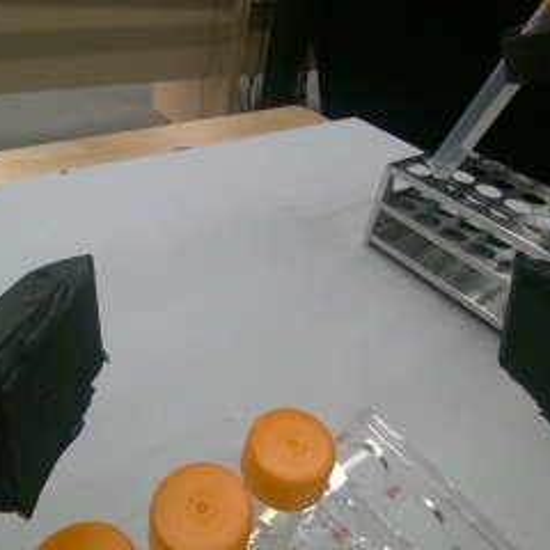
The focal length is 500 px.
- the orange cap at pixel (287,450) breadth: 1.9 cm.
